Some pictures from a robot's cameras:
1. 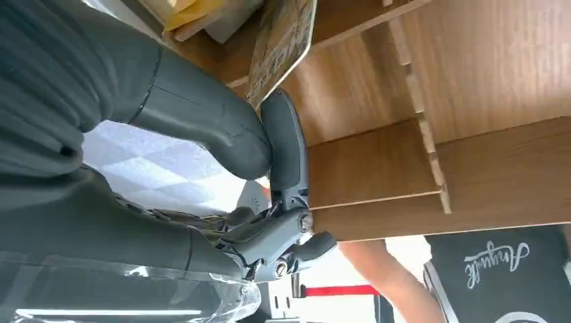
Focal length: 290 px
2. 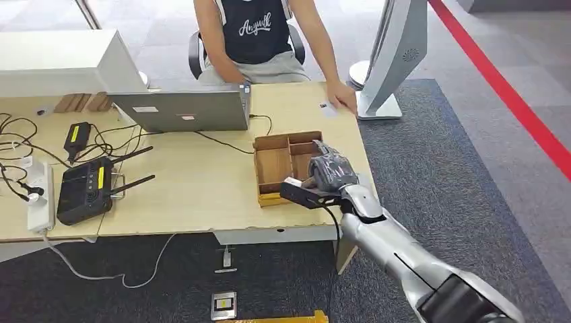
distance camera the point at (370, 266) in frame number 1 ~69.0 cm.
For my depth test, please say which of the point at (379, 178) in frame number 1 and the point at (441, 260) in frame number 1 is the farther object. The point at (441, 260) in frame number 1.
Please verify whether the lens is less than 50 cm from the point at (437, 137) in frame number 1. Yes.
